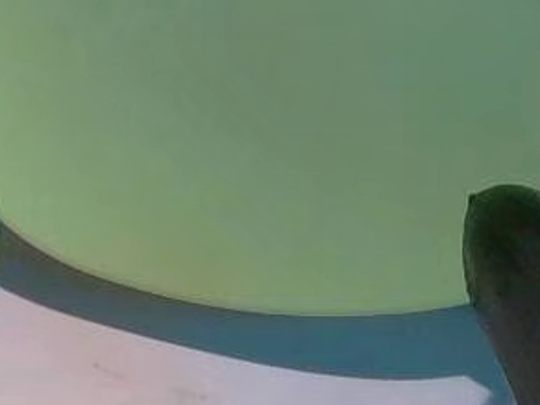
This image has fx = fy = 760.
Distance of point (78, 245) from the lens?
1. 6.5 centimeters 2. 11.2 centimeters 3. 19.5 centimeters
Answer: 3
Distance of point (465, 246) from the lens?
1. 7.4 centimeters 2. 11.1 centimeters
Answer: 2
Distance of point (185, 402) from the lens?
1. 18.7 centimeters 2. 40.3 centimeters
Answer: 1
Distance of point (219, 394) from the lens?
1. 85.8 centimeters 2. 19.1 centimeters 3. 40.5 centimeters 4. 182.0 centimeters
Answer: 2
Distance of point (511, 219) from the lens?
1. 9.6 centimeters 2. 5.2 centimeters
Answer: 1
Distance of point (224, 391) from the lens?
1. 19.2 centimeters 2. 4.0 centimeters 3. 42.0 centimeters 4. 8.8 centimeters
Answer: 1
